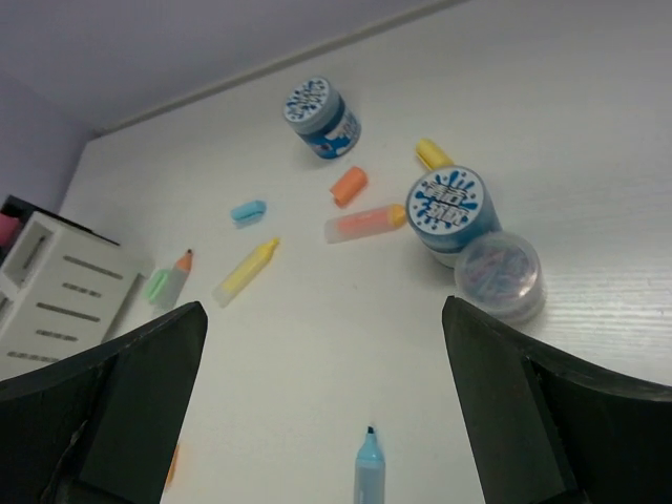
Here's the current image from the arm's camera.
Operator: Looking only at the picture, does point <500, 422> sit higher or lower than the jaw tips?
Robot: lower
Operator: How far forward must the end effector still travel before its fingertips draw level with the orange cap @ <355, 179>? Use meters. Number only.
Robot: 0.264
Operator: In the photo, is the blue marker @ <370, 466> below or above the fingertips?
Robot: below
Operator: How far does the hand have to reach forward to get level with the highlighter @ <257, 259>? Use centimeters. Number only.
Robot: 22.1
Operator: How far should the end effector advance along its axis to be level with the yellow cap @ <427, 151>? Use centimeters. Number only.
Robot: 25.6
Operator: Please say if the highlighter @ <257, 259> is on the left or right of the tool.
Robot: left
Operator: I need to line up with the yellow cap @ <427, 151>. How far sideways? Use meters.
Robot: 0.094 to the right
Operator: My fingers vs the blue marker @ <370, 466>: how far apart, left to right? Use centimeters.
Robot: 3.1 to the right
